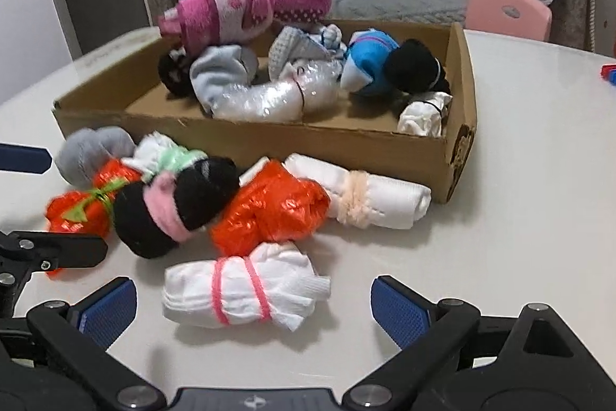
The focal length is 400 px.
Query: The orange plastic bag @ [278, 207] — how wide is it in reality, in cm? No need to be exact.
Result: Approx. 5 cm.
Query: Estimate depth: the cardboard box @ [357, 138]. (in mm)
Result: Approx. 197 mm.
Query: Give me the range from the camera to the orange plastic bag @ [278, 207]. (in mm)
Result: Approx. 172 mm.
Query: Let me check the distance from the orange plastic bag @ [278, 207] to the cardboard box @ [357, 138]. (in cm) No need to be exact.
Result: Approx. 6 cm.
